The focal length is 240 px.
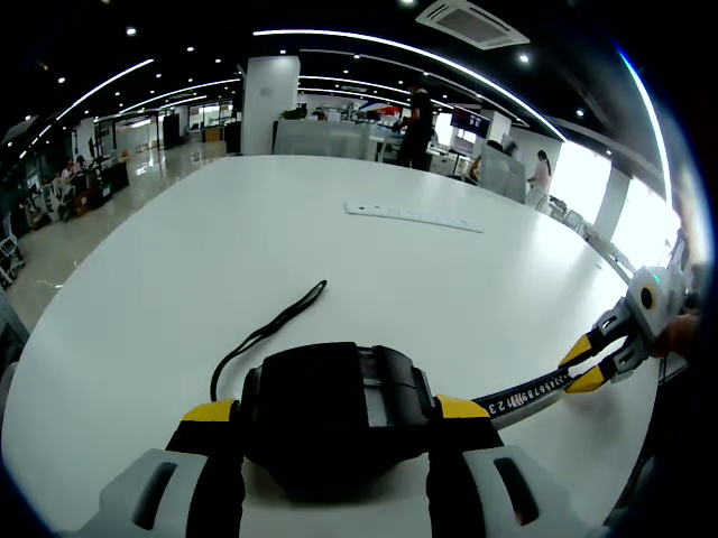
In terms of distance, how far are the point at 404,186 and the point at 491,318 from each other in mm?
478

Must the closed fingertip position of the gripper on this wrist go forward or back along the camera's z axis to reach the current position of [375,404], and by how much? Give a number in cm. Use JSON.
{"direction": "back", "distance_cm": 4.9}

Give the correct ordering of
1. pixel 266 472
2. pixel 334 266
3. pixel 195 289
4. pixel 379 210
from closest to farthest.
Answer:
pixel 266 472
pixel 195 289
pixel 334 266
pixel 379 210

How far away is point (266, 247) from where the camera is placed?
0.278 meters

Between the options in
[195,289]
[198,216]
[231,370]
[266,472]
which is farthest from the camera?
[198,216]

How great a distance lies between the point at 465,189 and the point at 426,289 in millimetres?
711

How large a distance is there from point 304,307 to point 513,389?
201 millimetres

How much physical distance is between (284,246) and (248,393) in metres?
0.222

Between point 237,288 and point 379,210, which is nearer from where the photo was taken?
point 237,288

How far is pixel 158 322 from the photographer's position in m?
0.167

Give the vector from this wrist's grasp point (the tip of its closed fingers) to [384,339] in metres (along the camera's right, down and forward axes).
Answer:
(0.028, -0.013, 0.079)

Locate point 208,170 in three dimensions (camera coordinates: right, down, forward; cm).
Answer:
(-41.4, -34.0, 56.6)

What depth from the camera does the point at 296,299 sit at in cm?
21.7

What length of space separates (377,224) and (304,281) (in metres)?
0.183

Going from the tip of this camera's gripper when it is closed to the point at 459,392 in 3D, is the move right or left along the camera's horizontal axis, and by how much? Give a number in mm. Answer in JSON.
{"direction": "right", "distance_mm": 85}

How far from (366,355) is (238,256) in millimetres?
229

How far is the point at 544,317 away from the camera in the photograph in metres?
0.245

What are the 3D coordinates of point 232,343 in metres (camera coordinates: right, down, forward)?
(-0.090, 0.047, 0.169)

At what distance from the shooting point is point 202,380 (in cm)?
13.9

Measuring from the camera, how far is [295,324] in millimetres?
194

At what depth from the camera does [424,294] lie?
0.249 meters

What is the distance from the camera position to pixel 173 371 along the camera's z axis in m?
0.137

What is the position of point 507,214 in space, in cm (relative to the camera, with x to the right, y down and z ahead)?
(53.4, -23.2, 63.4)

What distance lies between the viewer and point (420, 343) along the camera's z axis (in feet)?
0.641

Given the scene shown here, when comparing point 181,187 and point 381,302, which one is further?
point 181,187

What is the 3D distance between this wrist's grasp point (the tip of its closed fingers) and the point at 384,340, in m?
0.084

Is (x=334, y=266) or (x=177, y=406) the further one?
(x=334, y=266)
